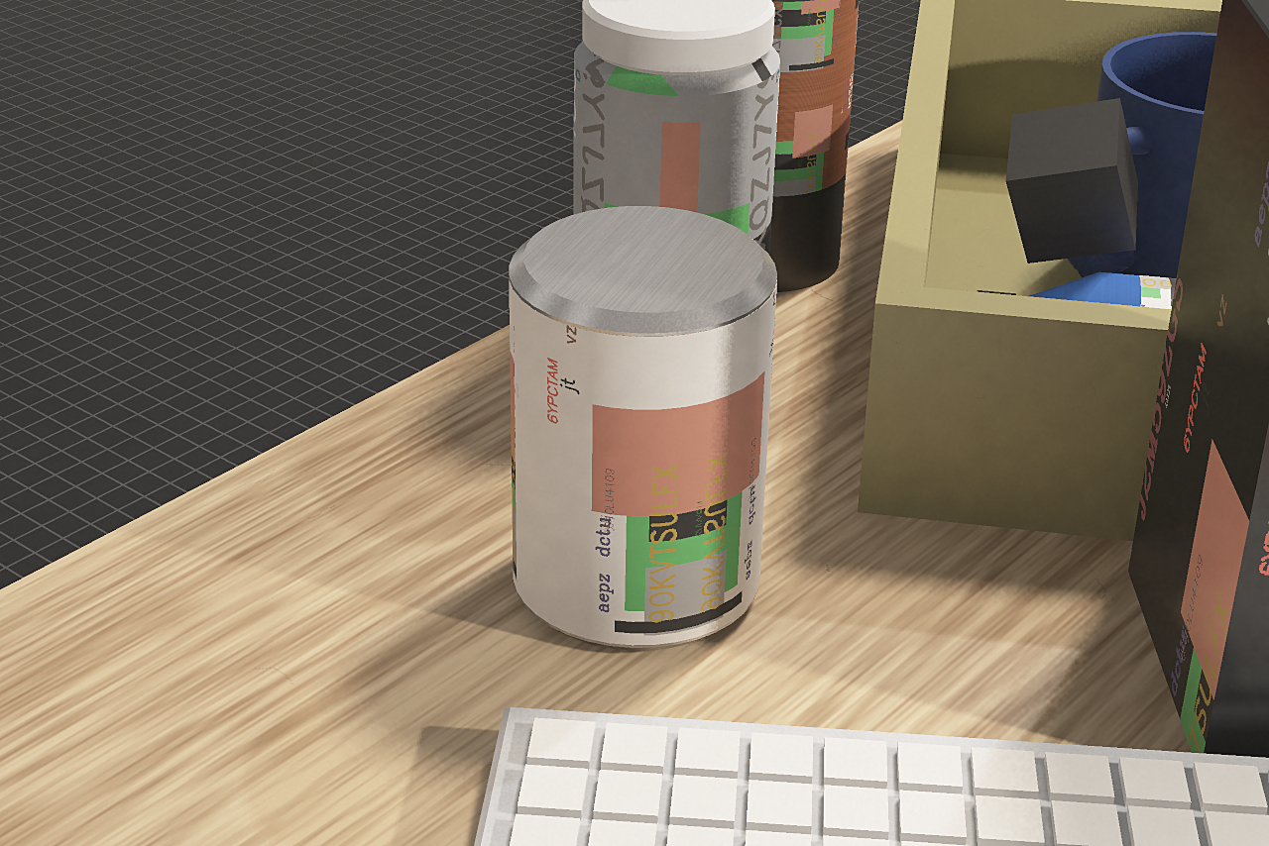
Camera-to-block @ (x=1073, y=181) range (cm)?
Roughly 70.5 cm
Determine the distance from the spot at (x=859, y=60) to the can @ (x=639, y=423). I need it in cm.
Roughly 217.4 cm
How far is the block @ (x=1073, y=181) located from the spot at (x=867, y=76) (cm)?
Roughly 196.4 cm
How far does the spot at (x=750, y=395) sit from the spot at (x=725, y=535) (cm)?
Roughly 4.3 cm
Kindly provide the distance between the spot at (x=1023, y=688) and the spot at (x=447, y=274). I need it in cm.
Roughly 159.0 cm
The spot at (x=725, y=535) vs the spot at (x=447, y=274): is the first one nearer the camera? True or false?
True
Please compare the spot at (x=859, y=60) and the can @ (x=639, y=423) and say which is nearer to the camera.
The can @ (x=639, y=423)
